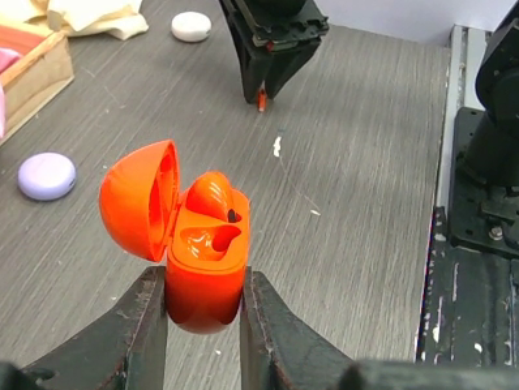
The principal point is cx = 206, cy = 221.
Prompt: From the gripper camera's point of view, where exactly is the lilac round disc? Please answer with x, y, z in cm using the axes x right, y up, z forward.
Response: (-13.7, 4.0, 43.2)

